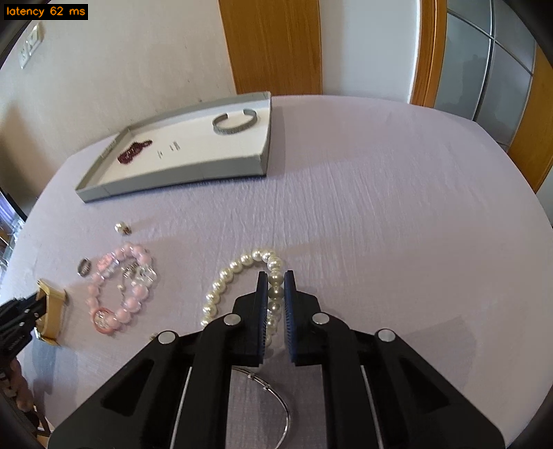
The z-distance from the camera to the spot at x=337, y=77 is 31.7 cm.
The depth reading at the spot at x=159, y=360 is 4.9 cm.
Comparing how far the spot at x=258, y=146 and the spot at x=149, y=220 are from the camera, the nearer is the spot at x=149, y=220.
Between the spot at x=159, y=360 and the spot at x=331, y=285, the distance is 11.6 cm.
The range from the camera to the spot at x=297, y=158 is 22.3 cm.
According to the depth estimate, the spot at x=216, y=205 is 19.3 cm from the camera.
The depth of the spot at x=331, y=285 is 13.8 cm.
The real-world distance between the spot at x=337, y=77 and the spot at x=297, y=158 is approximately 24.4 cm.
